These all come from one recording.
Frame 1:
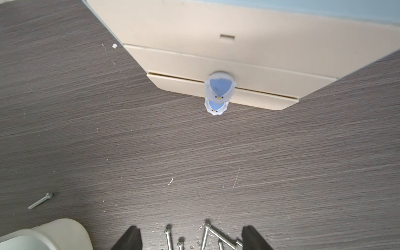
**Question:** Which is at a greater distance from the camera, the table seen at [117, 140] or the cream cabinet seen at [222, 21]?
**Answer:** The table

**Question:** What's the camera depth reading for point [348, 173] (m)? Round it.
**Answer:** Around 0.23 m

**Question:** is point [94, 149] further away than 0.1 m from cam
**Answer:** Yes

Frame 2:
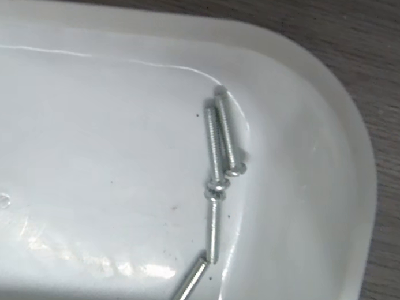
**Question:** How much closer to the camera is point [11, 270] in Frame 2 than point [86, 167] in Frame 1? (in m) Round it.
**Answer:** 0.07 m

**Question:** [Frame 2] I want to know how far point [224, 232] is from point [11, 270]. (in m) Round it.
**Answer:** Around 0.10 m

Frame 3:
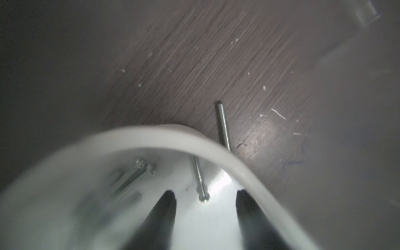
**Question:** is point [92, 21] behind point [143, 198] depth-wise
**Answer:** No

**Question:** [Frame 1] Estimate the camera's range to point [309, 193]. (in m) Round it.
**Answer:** Around 0.23 m

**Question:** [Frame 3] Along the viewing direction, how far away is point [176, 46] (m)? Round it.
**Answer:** Around 0.10 m

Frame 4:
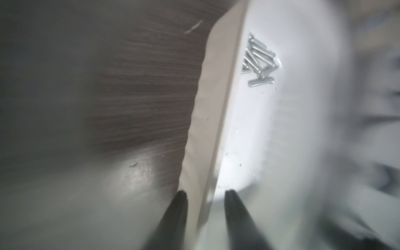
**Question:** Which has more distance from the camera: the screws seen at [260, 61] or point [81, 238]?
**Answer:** The screws seen at [260, 61]

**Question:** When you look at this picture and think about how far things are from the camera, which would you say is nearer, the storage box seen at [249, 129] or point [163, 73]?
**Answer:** Point [163, 73]

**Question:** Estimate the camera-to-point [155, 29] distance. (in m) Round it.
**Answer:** Around 0.11 m

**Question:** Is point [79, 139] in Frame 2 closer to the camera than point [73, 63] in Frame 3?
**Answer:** No

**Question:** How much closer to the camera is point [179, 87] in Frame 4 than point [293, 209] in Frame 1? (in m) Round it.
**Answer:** 0.10 m

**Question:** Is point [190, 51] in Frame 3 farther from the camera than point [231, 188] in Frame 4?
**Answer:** No

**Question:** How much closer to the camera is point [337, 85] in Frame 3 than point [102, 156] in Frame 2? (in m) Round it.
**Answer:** 0.05 m

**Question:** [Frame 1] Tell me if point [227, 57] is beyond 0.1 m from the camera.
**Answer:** Yes

